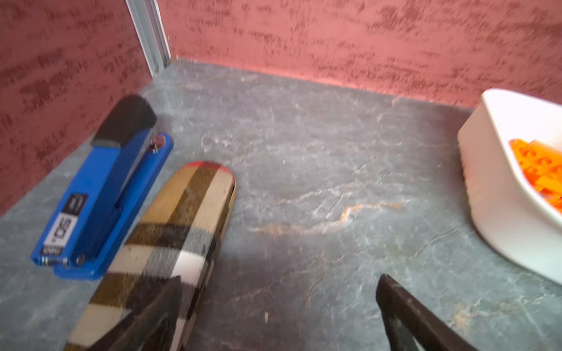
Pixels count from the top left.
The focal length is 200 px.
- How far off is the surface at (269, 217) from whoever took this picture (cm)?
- approximately 19.5 centimeters
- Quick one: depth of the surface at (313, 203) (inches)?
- approximately 8.3 inches
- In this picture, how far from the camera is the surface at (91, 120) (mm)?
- approximately 299 millimeters
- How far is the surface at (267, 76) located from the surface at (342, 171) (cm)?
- approximately 24.3 centimeters
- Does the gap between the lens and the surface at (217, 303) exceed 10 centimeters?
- yes
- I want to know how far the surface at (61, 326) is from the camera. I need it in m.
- approximately 0.130 meters
